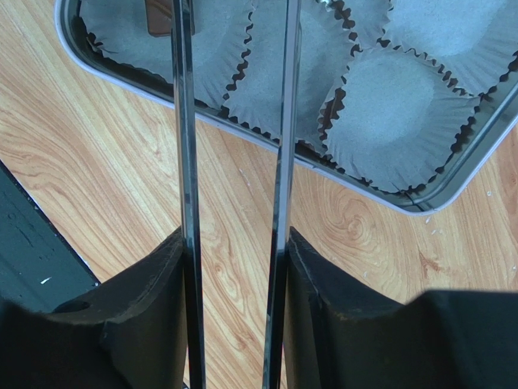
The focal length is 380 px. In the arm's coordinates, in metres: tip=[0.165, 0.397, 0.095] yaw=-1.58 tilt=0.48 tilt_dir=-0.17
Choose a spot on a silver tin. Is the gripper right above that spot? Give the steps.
Silver tin: pixel (485, 136)
Going straight down, the gripper lands at: (224, 164)
Gap right in the picture ≈ 0.115 m
Gap up in the picture ≈ 0.028 m
Picture right, in the arm's axes = (cos(yaw), sin(yaw)) = (cos(-1.58), sin(-1.58)) = (-0.009, -1.000)
Picture up, in the arm's axes = (-sin(yaw), cos(yaw)) = (1.000, -0.009)
Move = gap right · picture right + gap up · picture up = 0.115 · (-0.009, -1.000) + 0.028 · (1.000, -0.009) = (0.027, -0.115) m
Goal = tip + move = (0.165, 0.397) + (0.027, -0.115) = (0.192, 0.282) m
Length of the move = √(0.027² + (-0.115)²) = 0.118 m
Lined up (within 0.02 m)? 0.118 ≥ 0.02, so no
